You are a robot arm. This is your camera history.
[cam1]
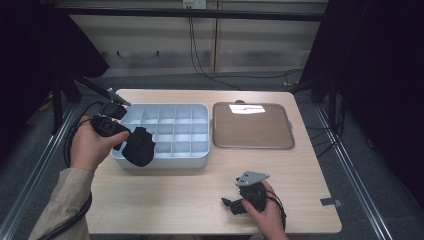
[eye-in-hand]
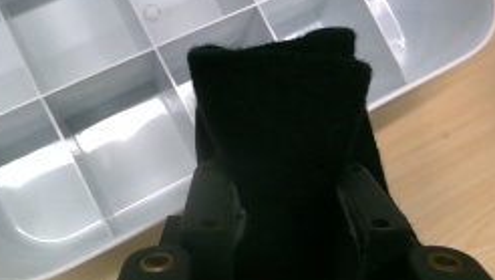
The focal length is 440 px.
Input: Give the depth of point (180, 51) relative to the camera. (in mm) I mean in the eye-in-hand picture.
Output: 251
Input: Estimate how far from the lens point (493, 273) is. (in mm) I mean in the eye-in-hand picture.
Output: 321
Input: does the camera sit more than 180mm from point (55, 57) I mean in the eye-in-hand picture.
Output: Yes.
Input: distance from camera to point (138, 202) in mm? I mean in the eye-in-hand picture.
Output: 264
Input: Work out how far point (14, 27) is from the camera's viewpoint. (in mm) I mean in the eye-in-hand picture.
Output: 249
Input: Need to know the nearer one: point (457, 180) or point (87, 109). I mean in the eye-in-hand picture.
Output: point (87, 109)
